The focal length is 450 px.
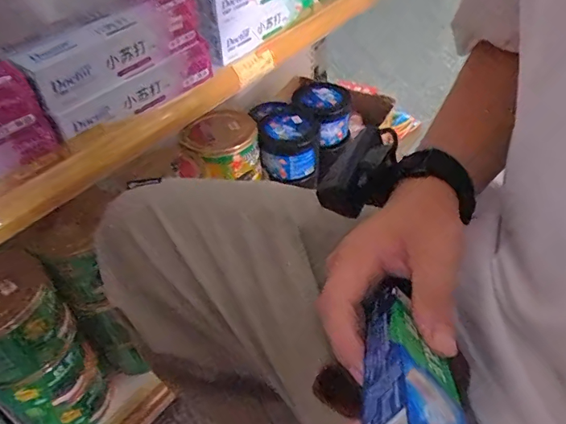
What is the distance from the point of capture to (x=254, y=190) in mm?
470

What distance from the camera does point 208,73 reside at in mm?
651

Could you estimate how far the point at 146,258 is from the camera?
44.1 centimetres

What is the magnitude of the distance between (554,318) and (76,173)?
497 millimetres

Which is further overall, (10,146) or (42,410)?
(42,410)

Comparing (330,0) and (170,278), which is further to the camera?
(330,0)

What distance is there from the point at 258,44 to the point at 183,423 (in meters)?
0.71

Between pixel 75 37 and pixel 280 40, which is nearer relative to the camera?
pixel 75 37

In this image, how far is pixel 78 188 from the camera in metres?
0.54

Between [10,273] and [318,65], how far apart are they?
130.7 cm

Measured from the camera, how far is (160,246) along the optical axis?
440mm

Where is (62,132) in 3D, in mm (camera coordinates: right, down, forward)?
(-245, -89, 508)

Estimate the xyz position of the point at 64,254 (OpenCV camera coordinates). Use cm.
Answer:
(-29.2, 5.7, 61.2)

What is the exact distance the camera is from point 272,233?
41.8 centimetres

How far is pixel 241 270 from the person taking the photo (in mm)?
419

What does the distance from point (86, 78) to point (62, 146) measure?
81 mm

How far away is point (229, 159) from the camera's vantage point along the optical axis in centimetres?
76.8

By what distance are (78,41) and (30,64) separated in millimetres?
61

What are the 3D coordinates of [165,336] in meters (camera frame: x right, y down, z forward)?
(-0.114, 0.121, 0.440)

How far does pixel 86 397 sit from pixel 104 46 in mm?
516

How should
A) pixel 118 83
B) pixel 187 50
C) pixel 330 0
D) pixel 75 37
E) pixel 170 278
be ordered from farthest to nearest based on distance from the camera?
pixel 330 0, pixel 187 50, pixel 118 83, pixel 75 37, pixel 170 278

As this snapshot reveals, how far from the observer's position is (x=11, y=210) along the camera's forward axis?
1.587 ft

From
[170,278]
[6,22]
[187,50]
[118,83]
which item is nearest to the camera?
[170,278]
